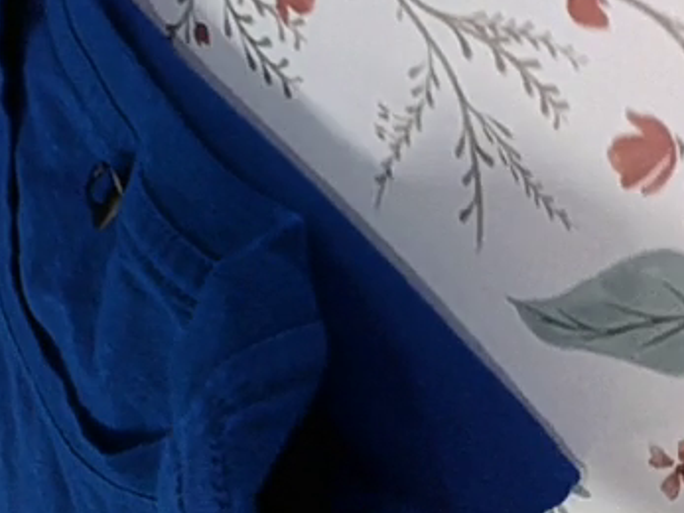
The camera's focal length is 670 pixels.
[request] How far does the camera sit from the spot at pixel 584,180, in centimetres?
[reply] Approx. 10.2 centimeters
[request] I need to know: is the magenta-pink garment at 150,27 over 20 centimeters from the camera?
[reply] There isn't a magenta-pink garment in this view.
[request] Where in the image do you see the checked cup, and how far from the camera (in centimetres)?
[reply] I can't see the checked cup here.
[request] the blue shirt at 288,480 further than 23 centimeters from cam
[reply] No
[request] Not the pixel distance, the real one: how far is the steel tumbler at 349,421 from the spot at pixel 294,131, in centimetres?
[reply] I don't see any steel tumbler in this image.
